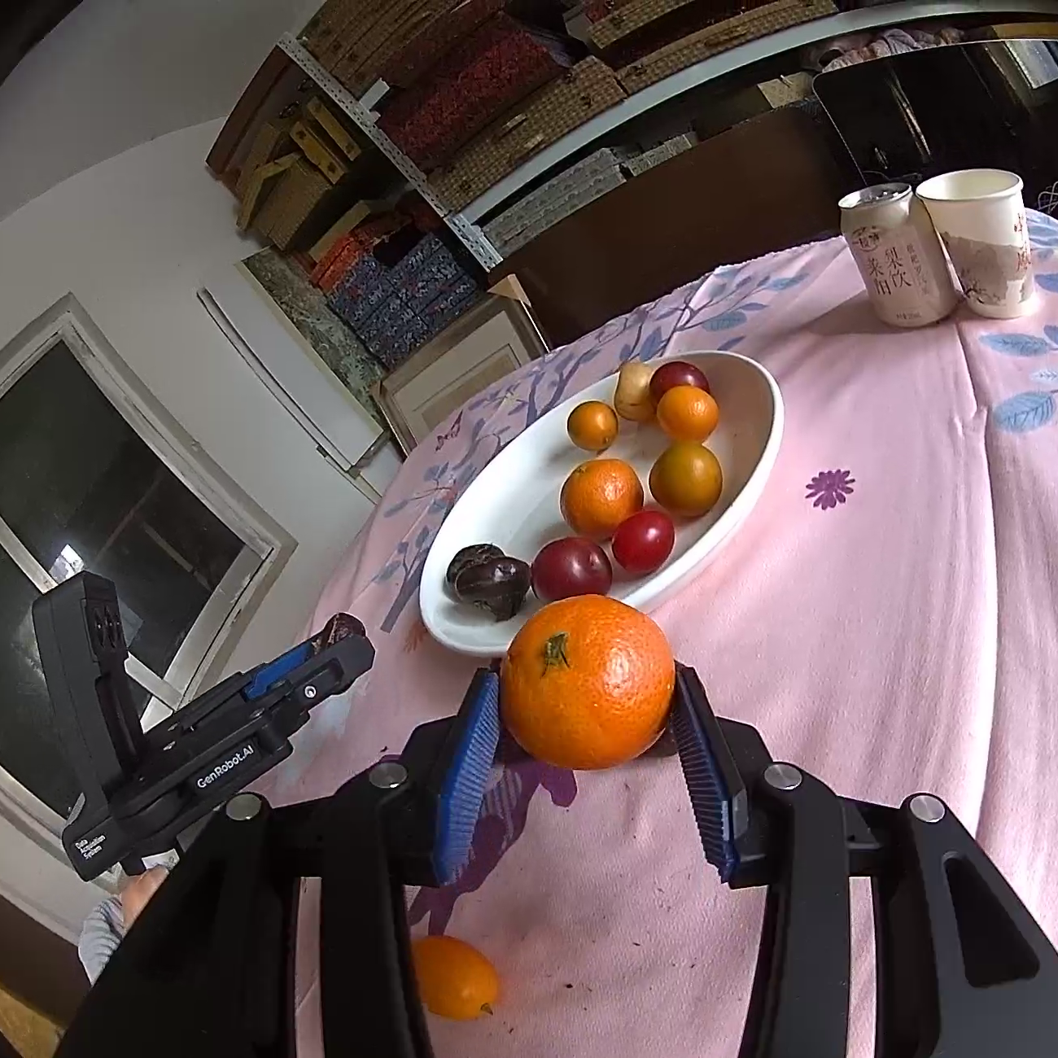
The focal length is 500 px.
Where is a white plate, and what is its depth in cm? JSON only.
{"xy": [509, 504], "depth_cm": 38.5}
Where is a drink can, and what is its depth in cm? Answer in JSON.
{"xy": [889, 229], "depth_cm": 21.0}
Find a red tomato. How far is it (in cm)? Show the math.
Position in the image: (645, 538)
Opposite edges: (620, 565), (669, 516)
Size in pixels = √((669 − 620)² + (565 − 516)²) = 69 px
Physical size ≈ 3.3 cm
Distance from the camera = focal length × physical size / size in pixels = 500 × 3.3 / 69 = 23.9 cm
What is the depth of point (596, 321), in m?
1.153
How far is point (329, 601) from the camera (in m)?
0.508
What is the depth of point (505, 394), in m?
0.616
